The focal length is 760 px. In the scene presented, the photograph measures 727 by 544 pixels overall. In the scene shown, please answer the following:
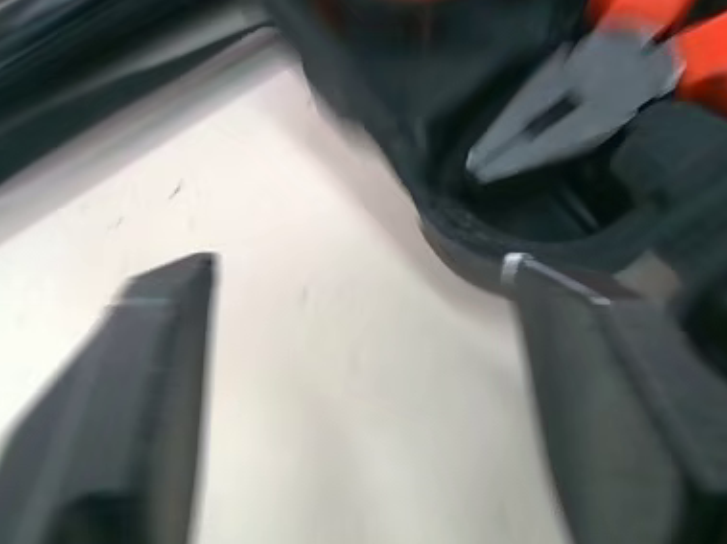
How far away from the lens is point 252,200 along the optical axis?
23.3cm

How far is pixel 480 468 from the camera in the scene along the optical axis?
0.15 metres

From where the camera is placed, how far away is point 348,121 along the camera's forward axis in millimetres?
183

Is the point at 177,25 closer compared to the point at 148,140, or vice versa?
the point at 148,140

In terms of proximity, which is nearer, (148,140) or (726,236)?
(726,236)

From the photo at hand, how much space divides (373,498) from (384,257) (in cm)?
6.5

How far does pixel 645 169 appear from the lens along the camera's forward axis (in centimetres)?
15.5

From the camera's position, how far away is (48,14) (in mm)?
320

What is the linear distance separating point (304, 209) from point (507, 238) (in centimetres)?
7.7

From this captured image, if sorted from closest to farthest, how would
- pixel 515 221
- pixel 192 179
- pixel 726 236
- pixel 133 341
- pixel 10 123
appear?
pixel 133 341, pixel 726 236, pixel 515 221, pixel 192 179, pixel 10 123

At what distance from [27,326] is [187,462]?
0.17m

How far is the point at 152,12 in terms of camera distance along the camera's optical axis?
0.34m

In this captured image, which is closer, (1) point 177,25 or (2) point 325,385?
(2) point 325,385

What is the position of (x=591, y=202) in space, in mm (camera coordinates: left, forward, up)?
(-48, 163, 15)

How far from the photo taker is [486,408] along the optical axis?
159 millimetres

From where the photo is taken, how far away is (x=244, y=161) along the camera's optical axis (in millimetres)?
253

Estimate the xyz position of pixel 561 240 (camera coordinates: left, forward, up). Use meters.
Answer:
(-0.040, 0.159, 0.007)

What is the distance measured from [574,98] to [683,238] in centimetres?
4.2

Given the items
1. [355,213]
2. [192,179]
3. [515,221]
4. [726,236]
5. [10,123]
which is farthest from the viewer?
[10,123]

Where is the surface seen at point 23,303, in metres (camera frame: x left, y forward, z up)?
(0.110, 0.239, -0.010)

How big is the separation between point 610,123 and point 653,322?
86 mm

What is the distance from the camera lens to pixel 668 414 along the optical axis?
0.07m
